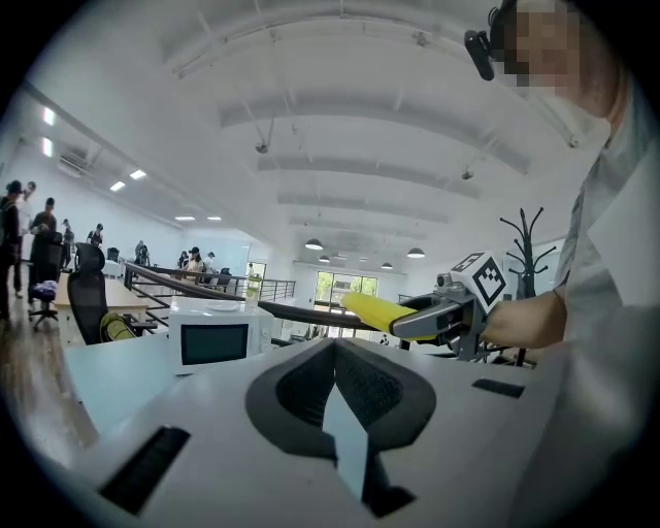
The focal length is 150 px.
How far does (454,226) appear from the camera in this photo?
4.546 meters

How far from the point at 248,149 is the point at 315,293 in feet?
17.800

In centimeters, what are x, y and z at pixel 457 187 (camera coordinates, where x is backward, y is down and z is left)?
(-294.5, -186.8, -306.1)

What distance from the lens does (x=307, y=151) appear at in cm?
284.5

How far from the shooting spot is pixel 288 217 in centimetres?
578.7

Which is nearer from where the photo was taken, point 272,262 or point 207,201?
point 207,201

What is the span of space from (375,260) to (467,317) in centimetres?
685.2

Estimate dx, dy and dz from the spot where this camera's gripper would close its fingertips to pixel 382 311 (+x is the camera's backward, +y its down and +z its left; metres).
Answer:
(-0.094, 0.013, -0.062)

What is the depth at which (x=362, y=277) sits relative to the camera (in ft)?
22.065

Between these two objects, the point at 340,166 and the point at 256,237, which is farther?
the point at 256,237

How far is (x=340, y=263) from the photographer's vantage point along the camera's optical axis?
21.956 ft

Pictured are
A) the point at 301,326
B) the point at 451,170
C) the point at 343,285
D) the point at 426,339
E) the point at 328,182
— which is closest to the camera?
the point at 426,339

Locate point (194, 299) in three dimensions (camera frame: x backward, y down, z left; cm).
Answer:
(-61.8, 17.9, 68.2)

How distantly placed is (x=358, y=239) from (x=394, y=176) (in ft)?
11.676

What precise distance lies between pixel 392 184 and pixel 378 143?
1259 mm

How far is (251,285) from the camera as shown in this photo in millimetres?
750

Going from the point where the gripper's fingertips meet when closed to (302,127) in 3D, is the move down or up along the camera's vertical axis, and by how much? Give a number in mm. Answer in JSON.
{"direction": "up", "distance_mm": 2471}

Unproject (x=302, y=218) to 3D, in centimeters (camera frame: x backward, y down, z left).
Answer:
(-568.7, -172.9, 108.2)

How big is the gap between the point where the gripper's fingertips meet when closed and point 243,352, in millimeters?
694

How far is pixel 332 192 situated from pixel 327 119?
2.325 meters

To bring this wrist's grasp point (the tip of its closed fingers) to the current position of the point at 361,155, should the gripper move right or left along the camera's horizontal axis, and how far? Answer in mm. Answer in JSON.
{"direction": "right", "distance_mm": 618}

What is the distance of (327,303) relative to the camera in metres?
6.468

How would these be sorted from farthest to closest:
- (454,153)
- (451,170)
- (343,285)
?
(343,285) → (451,170) → (454,153)

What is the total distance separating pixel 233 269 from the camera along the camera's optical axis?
506.7cm

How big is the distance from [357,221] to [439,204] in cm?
276.3

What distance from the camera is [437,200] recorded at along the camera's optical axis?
143.14 inches
